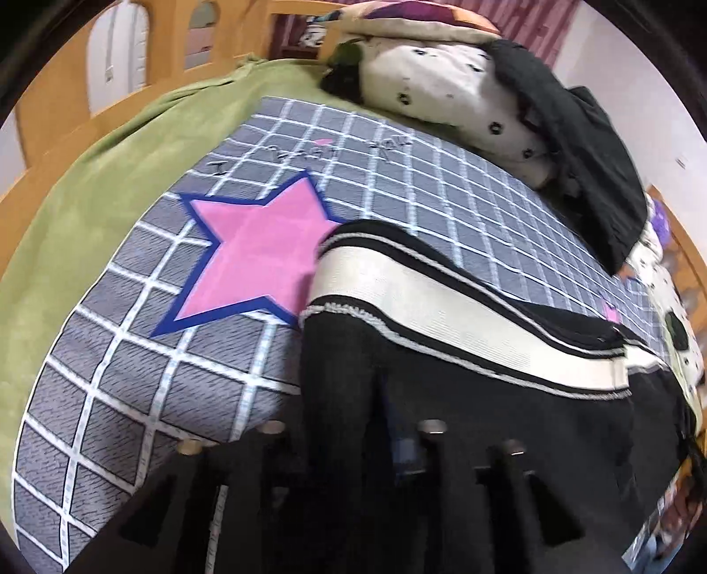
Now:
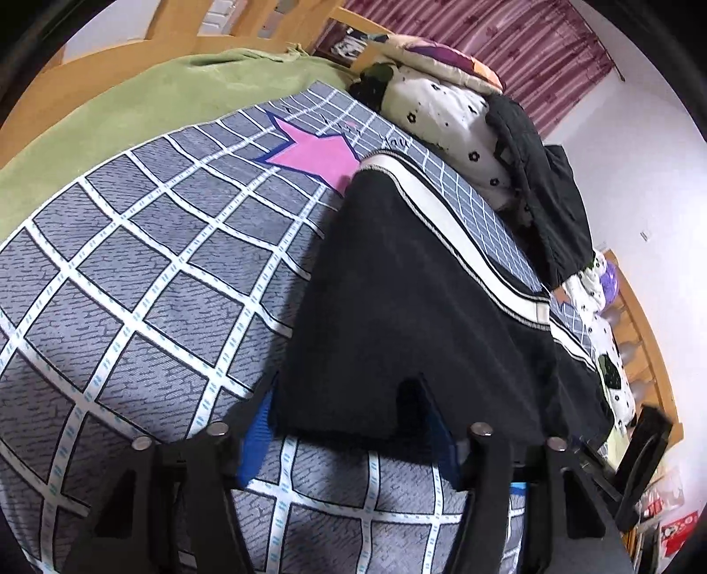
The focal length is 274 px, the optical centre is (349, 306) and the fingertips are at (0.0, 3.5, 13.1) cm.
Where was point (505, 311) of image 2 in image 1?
[573, 396]
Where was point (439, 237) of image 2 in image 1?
[468, 365]
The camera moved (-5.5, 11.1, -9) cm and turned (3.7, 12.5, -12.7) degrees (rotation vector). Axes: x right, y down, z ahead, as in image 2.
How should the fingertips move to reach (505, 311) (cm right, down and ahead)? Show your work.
In image 1: (573, 396)
Lens distortion: too large to triangulate
Depth by eye ≈ 26.4 cm
Right of the camera ≈ 17.1 cm
Down from the camera ≈ 0.5 cm
Offset = (right, down, depth) − fingertips = (17.1, 0.5, 26.4) − (0.0, 3.5, 13.1) = (17.1, -3.0, 13.3) cm
Would the fingertips close on that exact spot? no
